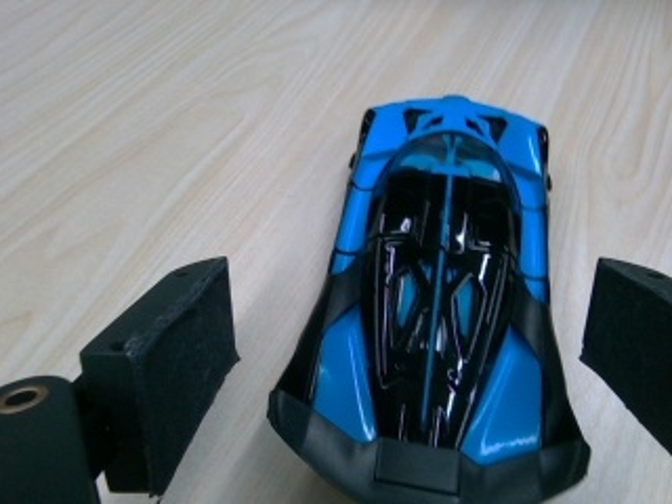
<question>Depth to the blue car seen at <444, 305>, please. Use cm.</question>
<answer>10.8 centimetres.</answer>
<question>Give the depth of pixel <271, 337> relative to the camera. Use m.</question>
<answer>0.147 metres.</answer>
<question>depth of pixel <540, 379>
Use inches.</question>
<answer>3.9 inches.</answer>
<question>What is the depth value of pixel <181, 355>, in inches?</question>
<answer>3.0 inches.</answer>
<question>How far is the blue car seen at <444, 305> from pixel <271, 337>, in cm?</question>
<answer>6.2 centimetres.</answer>
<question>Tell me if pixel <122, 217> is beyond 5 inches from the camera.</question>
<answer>Yes.</answer>
